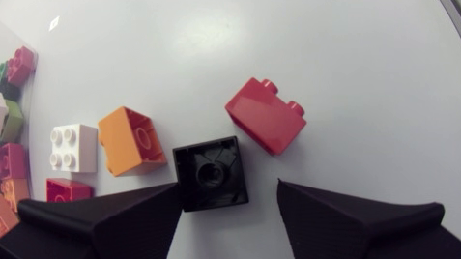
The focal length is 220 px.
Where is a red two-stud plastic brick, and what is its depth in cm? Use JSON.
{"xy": [267, 116], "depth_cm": 9.2}
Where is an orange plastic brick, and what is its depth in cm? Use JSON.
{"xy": [129, 140], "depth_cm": 9.8}
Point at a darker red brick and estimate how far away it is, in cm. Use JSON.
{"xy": [69, 188], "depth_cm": 11.5}
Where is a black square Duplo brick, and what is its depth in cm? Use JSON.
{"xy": [211, 164], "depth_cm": 9.7}
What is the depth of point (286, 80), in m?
0.125
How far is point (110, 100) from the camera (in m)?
0.138
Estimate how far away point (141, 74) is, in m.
0.137
